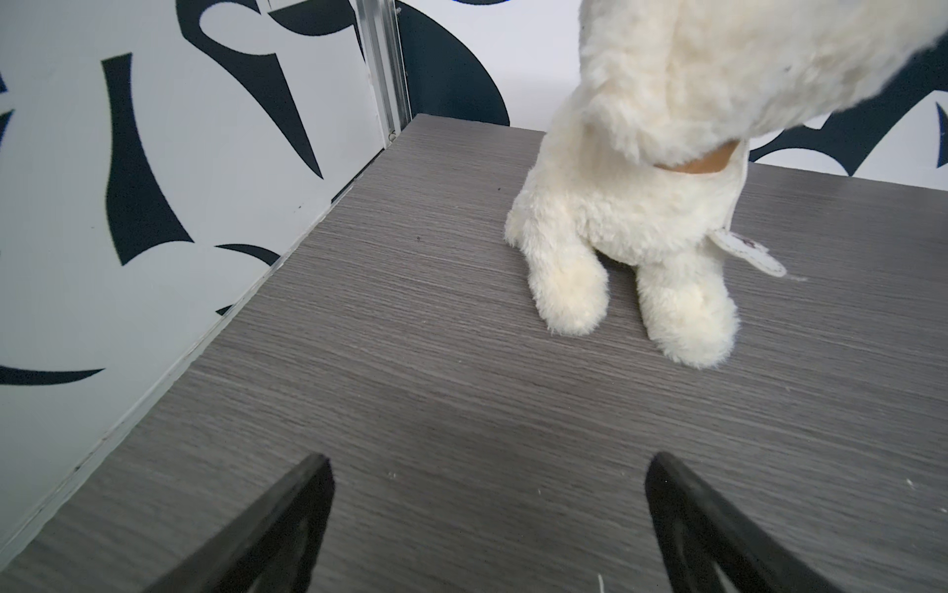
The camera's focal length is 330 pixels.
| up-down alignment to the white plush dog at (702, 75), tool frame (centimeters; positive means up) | 10 |
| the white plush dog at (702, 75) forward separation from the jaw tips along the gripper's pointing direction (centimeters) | 5 |
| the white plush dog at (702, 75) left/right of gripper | right |
